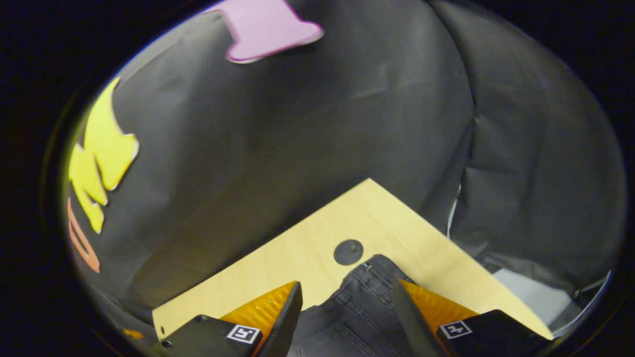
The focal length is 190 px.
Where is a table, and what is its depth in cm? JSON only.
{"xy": [295, 255], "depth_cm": 36.4}
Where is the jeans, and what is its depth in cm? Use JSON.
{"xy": [349, 338], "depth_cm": 20.7}
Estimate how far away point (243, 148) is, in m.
0.281
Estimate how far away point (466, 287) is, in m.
0.203
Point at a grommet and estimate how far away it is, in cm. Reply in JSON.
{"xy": [348, 251], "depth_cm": 32.8}
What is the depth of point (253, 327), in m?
0.072
